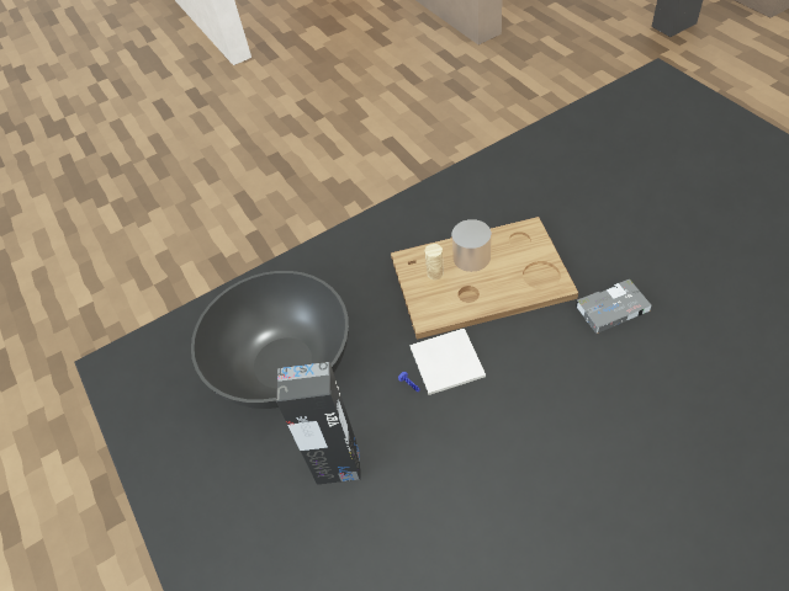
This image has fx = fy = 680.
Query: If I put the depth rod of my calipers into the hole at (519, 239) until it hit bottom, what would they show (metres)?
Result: 0.004
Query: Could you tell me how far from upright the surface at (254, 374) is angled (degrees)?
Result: 83
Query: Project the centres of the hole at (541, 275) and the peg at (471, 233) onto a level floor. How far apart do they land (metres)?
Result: 0.075
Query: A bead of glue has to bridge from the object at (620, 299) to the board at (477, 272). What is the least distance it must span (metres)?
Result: 0.008
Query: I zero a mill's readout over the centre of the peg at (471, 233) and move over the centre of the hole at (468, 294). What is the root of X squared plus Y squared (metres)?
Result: 0.049
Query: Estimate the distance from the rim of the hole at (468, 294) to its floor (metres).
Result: 0.009
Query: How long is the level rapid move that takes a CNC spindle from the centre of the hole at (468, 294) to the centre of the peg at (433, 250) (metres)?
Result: 0.044
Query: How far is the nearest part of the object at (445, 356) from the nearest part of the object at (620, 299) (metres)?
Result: 0.113
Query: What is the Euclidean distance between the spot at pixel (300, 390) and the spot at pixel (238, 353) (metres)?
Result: 0.215
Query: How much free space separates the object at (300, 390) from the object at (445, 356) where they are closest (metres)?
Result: 0.082
